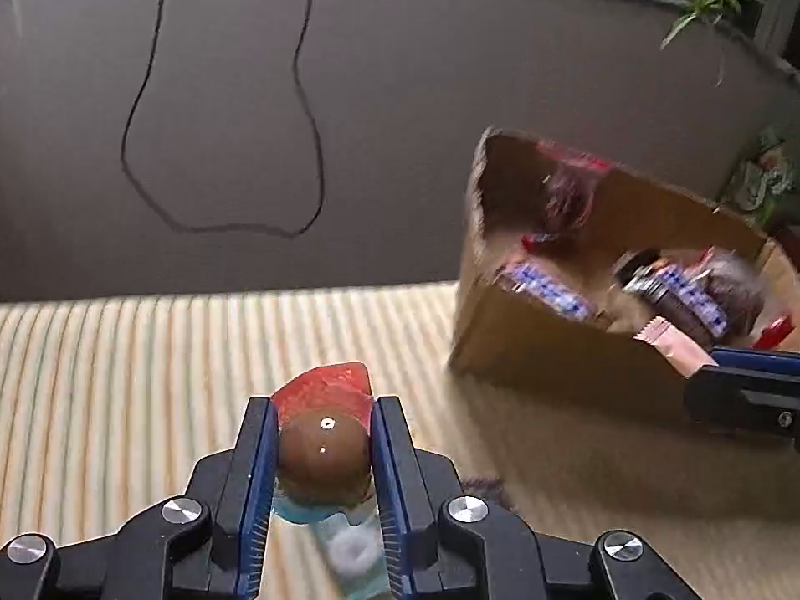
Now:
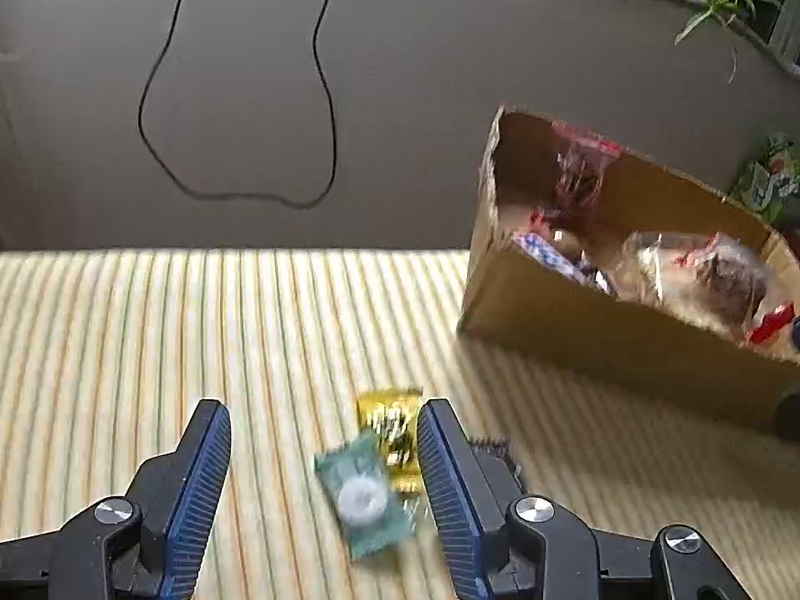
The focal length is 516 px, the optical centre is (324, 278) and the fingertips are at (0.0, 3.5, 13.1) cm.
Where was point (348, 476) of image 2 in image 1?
[340, 527]
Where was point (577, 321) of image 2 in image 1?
[568, 355]
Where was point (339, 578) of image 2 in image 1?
out of view
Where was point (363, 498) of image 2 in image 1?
[355, 548]
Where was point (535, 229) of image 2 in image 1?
[524, 258]
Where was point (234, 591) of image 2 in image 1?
out of view
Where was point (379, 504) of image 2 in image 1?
[371, 554]
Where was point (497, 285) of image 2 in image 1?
[486, 321]
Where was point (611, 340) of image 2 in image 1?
[603, 371]
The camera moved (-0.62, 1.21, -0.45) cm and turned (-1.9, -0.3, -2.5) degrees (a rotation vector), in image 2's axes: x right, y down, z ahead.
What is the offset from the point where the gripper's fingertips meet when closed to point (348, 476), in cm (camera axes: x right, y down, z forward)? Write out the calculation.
Same point in image 1: (340, 527)
Lens distortion: too large to triangulate
Estimated depth ≈ 18.3 cm
Right of the camera ≈ 0.9 cm
Down from the camera ≈ 7.4 cm
From the fingertips = (right, down, depth) - fingertips = (0.9, 7.4, 18.3) - (0.0, 3.5, 13.1) = (0.9, 3.9, 5.2) cm
If I closed now, would that point be between the fingertips? no
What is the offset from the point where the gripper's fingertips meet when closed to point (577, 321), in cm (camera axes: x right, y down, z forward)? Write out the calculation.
Same point in image 1: (568, 355)
Lens distortion: too large to triangulate
Estimated depth ≈ 21.9 cm
Right of the camera ≈ 11.8 cm
Down from the camera ≈ 2.0 cm
From the fingertips = (right, down, depth) - fingertips = (11.8, 2.0, 21.9) - (0.0, 3.5, 13.1) = (11.8, -1.5, 8.8) cm
If I closed now, would that point be between the fingertips? no
